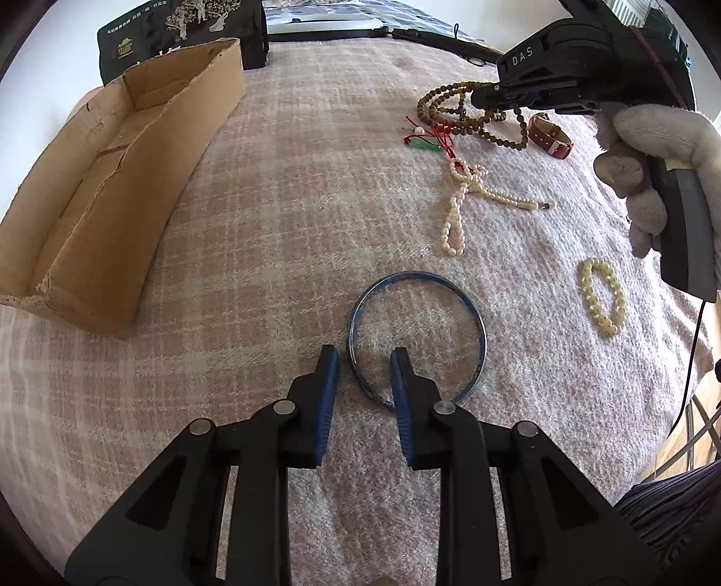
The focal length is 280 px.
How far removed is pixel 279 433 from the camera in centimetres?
6.6

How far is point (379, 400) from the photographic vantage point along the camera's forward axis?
11.4cm

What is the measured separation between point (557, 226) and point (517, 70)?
0.119 m

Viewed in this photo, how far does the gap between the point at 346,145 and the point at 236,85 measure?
0.416 ft

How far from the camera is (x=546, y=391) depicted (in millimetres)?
120

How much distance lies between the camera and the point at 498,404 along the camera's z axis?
4.58 inches

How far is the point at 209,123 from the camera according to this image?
0.515 ft

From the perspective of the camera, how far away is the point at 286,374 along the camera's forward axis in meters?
0.116

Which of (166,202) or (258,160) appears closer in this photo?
(166,202)

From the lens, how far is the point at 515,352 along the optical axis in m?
0.128

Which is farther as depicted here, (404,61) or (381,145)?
(404,61)

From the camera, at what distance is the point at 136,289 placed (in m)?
0.113

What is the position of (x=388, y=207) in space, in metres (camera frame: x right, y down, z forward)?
(0.016, -0.045, 0.158)

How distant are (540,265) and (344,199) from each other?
13.3cm

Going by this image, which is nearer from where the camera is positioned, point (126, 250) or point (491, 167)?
point (126, 250)

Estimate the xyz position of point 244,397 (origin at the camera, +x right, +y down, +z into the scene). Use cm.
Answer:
(-5.2, 5.1, 10.9)

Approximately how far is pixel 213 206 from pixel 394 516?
0.193m
